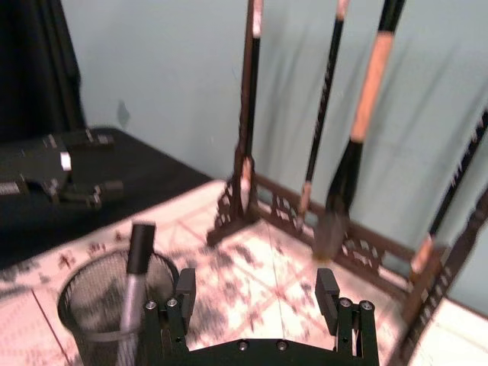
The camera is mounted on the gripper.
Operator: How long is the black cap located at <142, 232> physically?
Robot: Roughly 41 mm.
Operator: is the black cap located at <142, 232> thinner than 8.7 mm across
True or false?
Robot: False.
